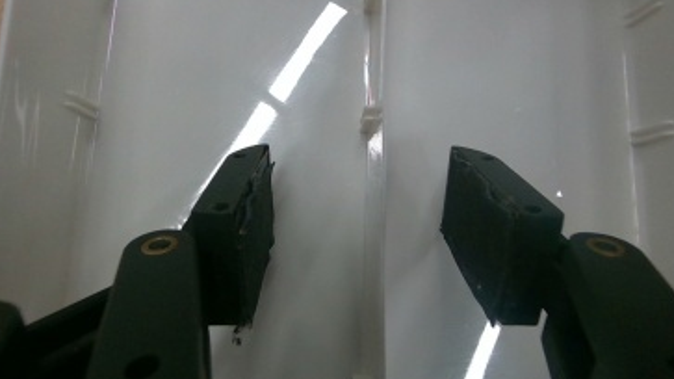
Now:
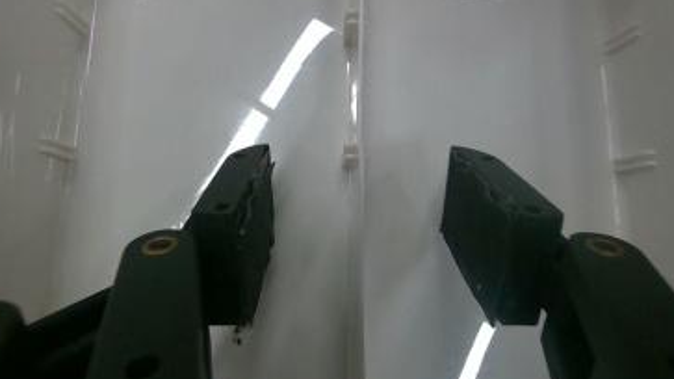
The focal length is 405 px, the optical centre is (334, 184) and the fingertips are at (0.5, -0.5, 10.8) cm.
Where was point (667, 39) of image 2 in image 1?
out of view
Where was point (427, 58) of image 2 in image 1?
[444, 40]
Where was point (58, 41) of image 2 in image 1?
[84, 3]
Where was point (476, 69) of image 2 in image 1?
[492, 48]
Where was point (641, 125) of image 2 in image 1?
[661, 99]
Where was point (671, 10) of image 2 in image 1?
out of view
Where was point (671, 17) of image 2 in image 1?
out of view
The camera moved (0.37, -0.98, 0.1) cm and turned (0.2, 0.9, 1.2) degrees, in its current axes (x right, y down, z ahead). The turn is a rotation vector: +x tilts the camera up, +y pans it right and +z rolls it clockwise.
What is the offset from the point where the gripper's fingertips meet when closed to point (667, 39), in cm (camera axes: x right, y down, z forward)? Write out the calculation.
Match in image 1: out of view, so can't triangulate
Depth by eye ≈ 11.3 cm
Right of the camera = (x - centre x) × depth / focal length = (667 - 334) × 11.3 / 405 = 9.3 cm
Down from the camera = (y - centre y) × depth / focal length = (39 - 184) × 11.3 / 405 = -4.0 cm
From the fingertips = (right, down, depth) - fingertips = (9.3, -4.0, 11.3) - (0.5, -0.5, 10.8) = (8.8, -3.5, 0.5) cm
If I closed now, would that point be between the fingertips? no
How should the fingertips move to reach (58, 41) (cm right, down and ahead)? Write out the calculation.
Match in image 1: (84, 3)
Lens distortion: small
With the camera's turn undone = (84, 3) rotated by (-0.2, -0.9, -1.2) degrees = (72, 8)
Disparity in y = 8 - 41 = -33 px
Pixels from centre = 8 - 184 = -176 px
Depth = (focal length × move down - pixels from centre × move ahead) / disparity = (405 × (-0.98) - (-176) × 0.1) / (-33) = (-396.9 - (-17.6)) / (-33) = -379.3 / (-33) = 11.5 cm
Right of the camera = (x - centre x) × depth / focal length = (58 - 334) × 11.5 / 405 = -7.8 cm
Down from the camera = (y - centre y) × depth / focal length = (41 - 184) × 11.5 / 405 = -4.1 cm
From the fingertips = (right, down, depth) - fingertips = (-7.8, -4.1, 11.5) - (0.5, -0.5, 10.8) = (-8.3, -3.6, 0.7) cm
If I closed now, would that point be between the fingertips? no
